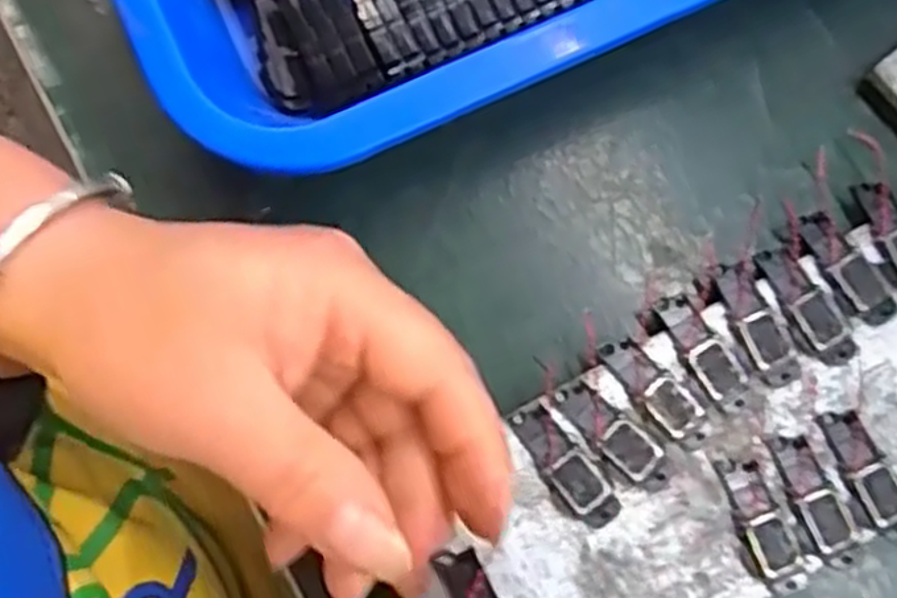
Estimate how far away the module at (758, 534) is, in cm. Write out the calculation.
Opposite edges: (733, 462), (788, 589)
True size ≈ 3.9 cm
Apparent size = √((788 − 733)² + (589 − 462)²) = 138 px
Focal length ≈ 910 px
Depth = focal length × true size / apparent size = 910 × 3.9 / 138 = 25.7 cm
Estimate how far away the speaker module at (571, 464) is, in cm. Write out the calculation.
Opposite edges: (521, 408), (605, 525)
True size ≈ 4.1 cm
Apparent size = √((605 − 521)² + (525 − 408)²) = 144 px
Depth = focal length × true size / apparent size = 910 × 4.1 / 144 = 25.9 cm
